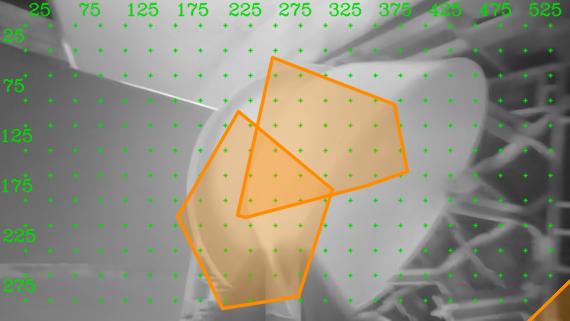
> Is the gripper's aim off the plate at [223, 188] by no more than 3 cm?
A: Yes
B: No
B
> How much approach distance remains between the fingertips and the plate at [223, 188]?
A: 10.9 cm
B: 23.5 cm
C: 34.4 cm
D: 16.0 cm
A
